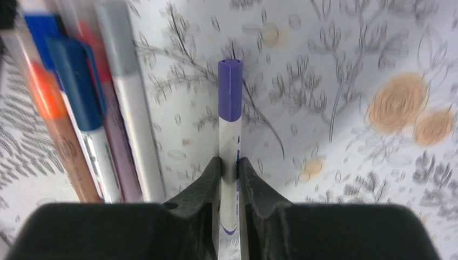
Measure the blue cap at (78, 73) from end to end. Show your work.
Physical size ≈ 3.9 cm
Edges: (65, 37), (99, 127)
Apparent size = √((99 - 65)² + (127 - 37)²) = 96 px
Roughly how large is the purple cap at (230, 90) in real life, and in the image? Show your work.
Physical size ≈ 3.2 cm
Edges: (230, 59), (230, 121)
Apparent size = 121 - 59 = 62 px
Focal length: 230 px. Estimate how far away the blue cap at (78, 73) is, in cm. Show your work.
Distance = focal length × physical size / apparent size = 230 × 3.9 / 96 = 9.3 cm
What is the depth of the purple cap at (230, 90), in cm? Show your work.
Distance = focal length × physical size / apparent size = 230 × 3.2 / 62 = 11.9 cm
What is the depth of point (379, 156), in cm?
16.8
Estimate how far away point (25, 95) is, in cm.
11.6
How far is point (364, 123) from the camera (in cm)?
15.2
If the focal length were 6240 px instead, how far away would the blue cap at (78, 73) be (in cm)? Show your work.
Distance = focal length × physical size / apparent size = 6240 × 3.9 / 96 = 253.5 cm
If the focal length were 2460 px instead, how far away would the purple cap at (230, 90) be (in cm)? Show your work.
Distance = focal length × physical size / apparent size = 2460 × 3.2 / 62 = 127.0 cm
